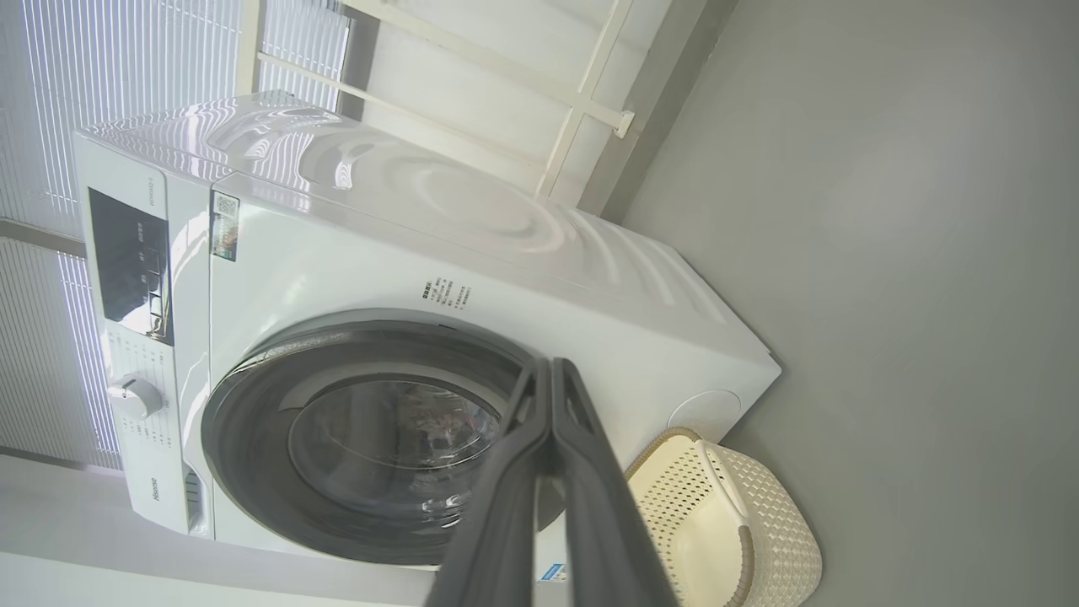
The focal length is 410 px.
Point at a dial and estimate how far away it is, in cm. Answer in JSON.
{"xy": [135, 396], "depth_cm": 47.1}
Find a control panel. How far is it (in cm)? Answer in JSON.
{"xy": [131, 270], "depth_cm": 40.6}
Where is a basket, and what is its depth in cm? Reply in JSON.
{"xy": [758, 539], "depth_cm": 40.9}
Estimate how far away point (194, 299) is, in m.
0.422
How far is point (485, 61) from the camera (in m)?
1.133
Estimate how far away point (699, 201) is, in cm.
91.6
